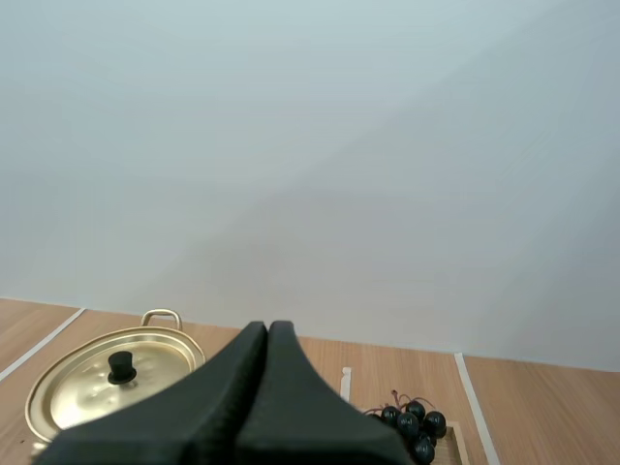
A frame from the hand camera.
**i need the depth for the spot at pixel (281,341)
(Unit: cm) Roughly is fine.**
Around 10 centimetres.

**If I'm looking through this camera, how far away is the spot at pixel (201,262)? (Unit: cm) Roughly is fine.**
Maybe 56 centimetres.

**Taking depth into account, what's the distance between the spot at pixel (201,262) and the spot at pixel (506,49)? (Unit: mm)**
Roughly 474 millimetres in a straight line.

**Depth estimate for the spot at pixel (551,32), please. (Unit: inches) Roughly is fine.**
The depth is 15 inches.

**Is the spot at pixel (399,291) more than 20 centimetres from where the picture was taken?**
yes

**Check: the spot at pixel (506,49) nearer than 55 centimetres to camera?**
yes

